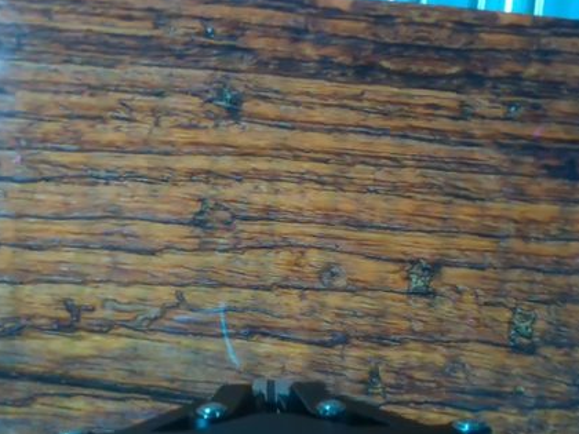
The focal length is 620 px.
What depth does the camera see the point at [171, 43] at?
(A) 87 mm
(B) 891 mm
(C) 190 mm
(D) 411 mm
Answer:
D
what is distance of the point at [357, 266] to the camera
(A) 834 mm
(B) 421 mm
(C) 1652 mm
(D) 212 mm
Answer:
B
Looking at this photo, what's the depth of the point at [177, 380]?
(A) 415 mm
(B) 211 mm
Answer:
A
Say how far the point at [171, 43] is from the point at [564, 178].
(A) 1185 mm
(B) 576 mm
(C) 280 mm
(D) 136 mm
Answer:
C
